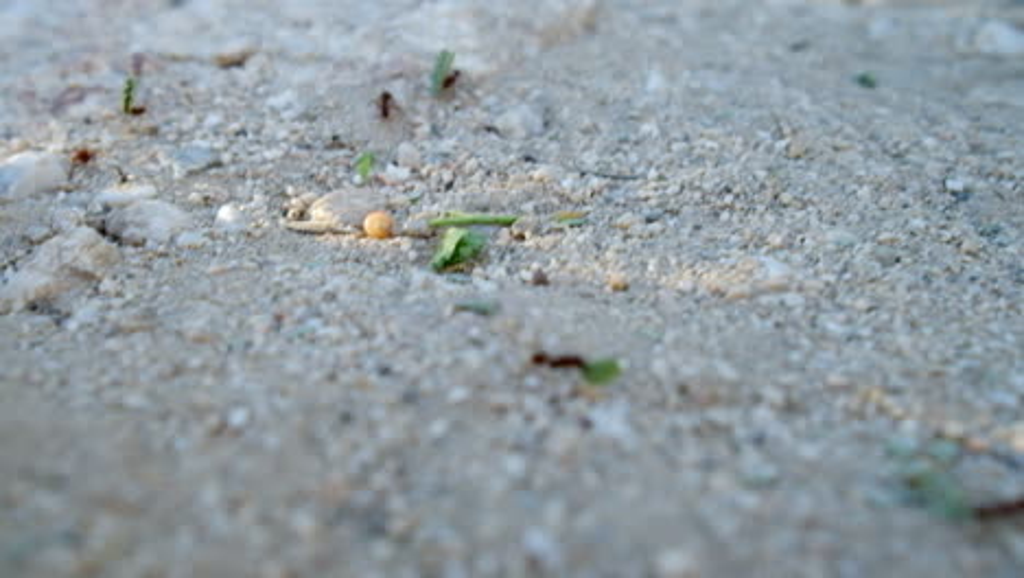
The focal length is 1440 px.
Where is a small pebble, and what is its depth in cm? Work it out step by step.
Position in the image: (147, 222)
Endpoints: (106, 224), (191, 220)
Size in the image = √((191 - 106)² + (224 - 220)²) = 85 px
Real size ≈ 1.5 cm
Depth = focal length × real size / size in the image = 1440 × 1.5 / 85 = 25.4 cm
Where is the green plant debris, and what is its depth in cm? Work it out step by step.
Position in the image: (471, 220)
Endpoints: (427, 222), (517, 220)
Size in the image = √((517 - 427)² + (222 - 220)²) = 90 px
Real size ≈ 1.6 cm
Depth = focal length × real size / size in the image = 1440 × 1.6 / 90 = 25.6 cm
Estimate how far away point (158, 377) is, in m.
0.209
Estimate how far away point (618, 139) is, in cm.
29.1
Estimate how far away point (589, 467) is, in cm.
19.4
